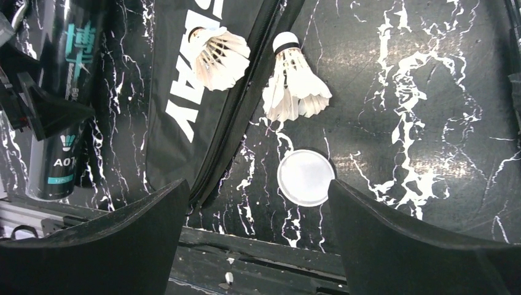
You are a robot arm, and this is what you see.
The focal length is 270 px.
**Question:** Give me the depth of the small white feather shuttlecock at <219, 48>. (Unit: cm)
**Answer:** 28.1 cm

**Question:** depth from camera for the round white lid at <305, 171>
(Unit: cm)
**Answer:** 30.3 cm

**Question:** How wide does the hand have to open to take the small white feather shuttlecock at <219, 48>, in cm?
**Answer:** 6.0 cm

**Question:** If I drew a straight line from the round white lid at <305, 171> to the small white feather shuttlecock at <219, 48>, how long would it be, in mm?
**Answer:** 164 mm

